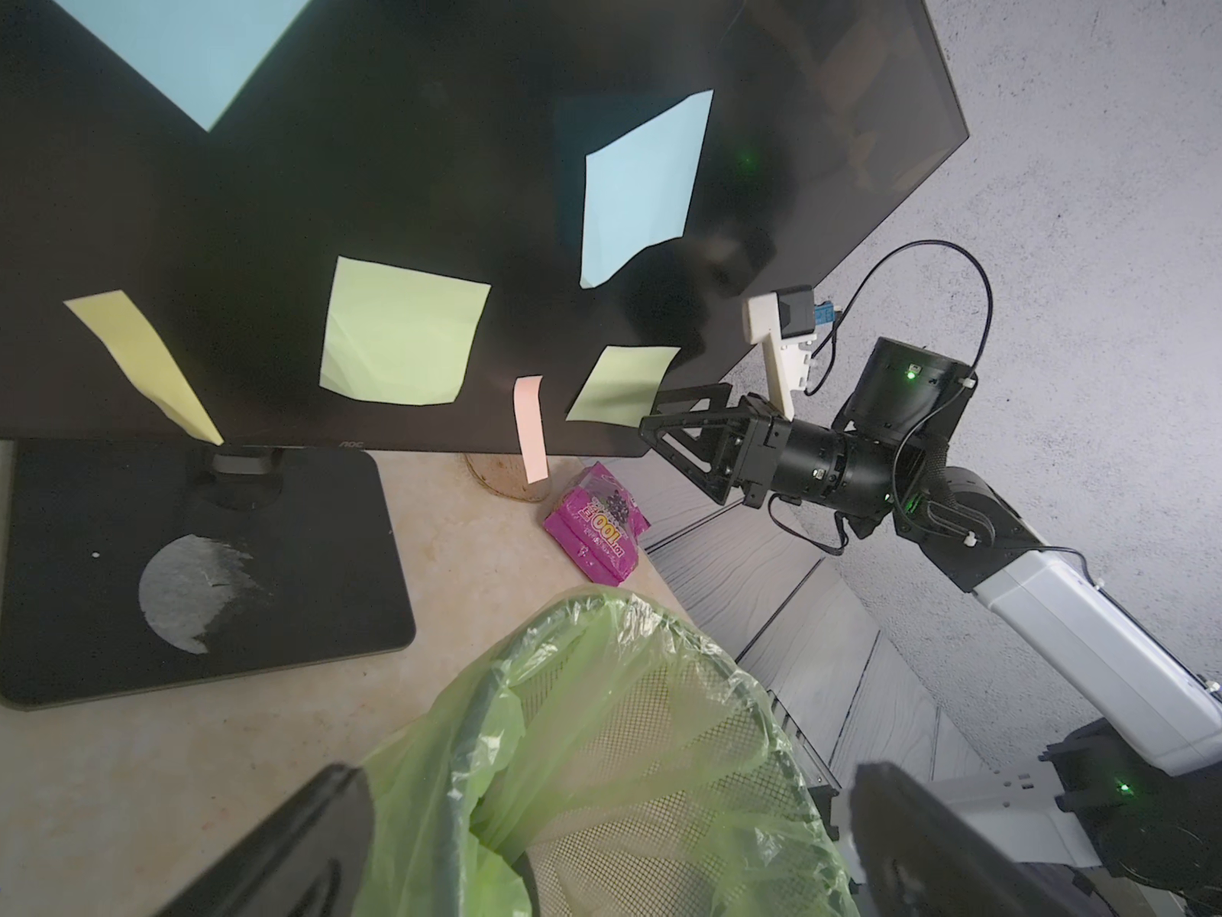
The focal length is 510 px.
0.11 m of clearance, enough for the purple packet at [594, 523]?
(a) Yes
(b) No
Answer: b
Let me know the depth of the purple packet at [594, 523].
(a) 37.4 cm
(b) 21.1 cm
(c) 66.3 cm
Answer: c
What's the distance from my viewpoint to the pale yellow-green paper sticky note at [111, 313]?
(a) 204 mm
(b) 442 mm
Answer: a
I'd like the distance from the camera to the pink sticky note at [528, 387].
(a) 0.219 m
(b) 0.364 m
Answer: b
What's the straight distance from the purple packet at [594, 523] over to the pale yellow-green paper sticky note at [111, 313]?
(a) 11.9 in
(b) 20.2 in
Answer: b
